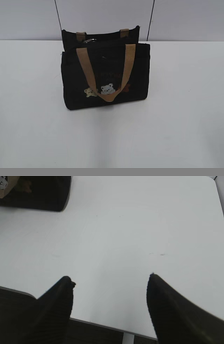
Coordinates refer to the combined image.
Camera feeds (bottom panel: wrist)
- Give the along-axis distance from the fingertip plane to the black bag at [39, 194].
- About 32.9 cm, forward only.
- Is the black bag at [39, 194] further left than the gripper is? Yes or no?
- yes
